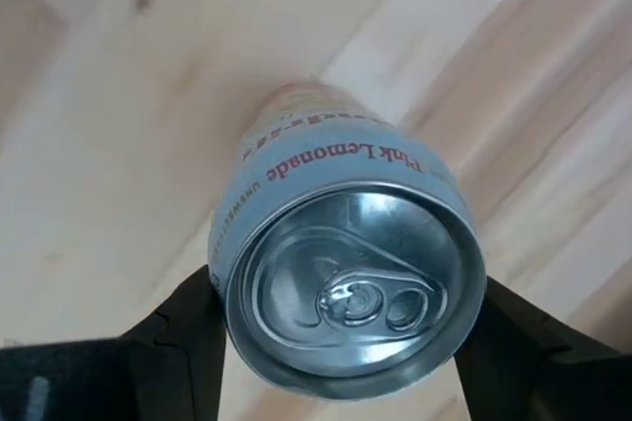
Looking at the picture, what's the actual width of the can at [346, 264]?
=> 2.4 in
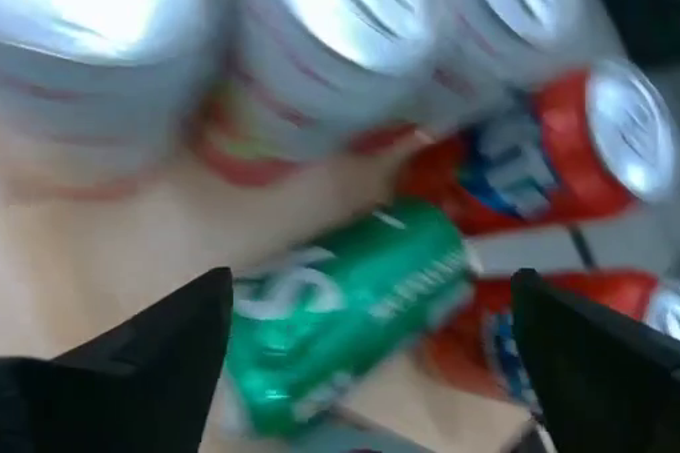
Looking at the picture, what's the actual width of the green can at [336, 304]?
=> 2.2 in
